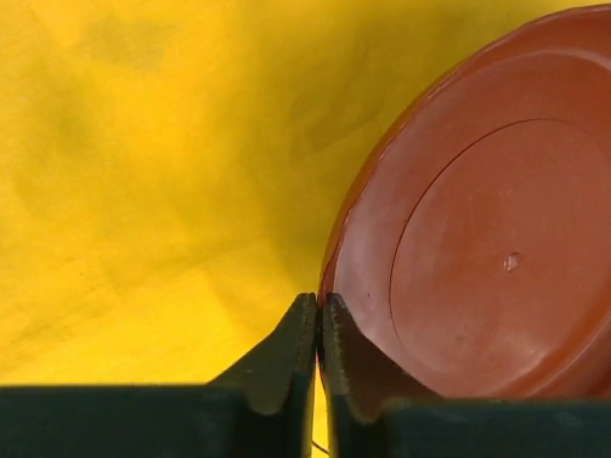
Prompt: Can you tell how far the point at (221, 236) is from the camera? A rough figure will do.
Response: About 18 cm.

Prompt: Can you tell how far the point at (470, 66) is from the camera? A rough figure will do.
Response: About 14 cm.

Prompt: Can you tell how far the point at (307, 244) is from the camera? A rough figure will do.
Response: About 20 cm.

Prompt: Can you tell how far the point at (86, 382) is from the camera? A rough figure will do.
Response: About 19 cm.

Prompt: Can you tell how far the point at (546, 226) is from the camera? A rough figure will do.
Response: About 17 cm.

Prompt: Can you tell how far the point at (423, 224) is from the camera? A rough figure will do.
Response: About 16 cm.

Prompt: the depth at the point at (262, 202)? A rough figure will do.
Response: 18 cm from the camera.

